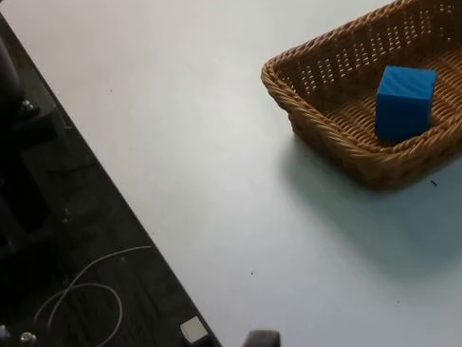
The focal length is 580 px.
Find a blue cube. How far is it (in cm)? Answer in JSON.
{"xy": [405, 91], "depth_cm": 53.5}
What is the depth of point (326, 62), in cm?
60.8
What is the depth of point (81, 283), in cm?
141.1
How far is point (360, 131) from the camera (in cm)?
58.3
